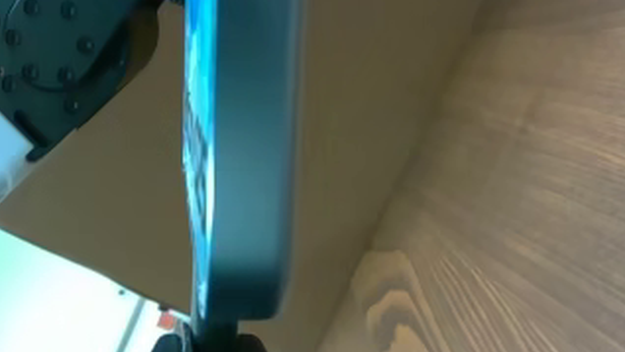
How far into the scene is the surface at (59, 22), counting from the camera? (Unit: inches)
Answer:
Roughly 8.7 inches from the viewpoint.
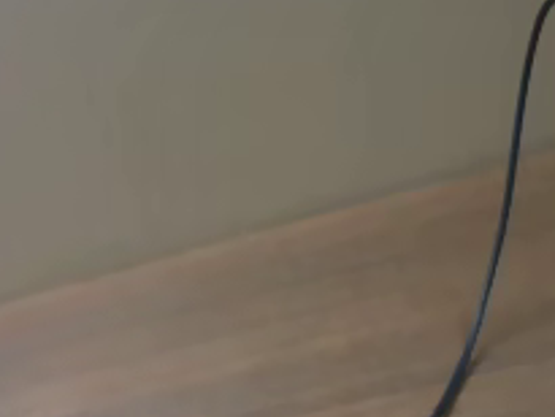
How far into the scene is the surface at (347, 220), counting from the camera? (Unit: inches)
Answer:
Roughly 24.1 inches from the viewpoint.
